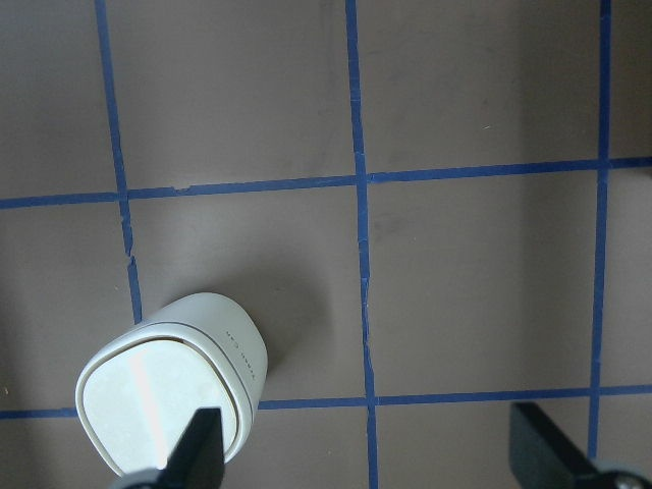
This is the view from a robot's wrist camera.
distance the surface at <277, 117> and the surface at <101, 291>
26.3 centimeters.

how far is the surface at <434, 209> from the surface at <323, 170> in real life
11.8 centimeters.

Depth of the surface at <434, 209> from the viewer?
47.3 centimeters.

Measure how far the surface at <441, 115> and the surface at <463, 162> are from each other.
5.0 centimeters.

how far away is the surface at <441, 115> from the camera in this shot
45.7 centimeters.

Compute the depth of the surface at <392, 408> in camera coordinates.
51.0 centimeters.

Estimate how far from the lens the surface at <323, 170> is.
47.1 centimeters.

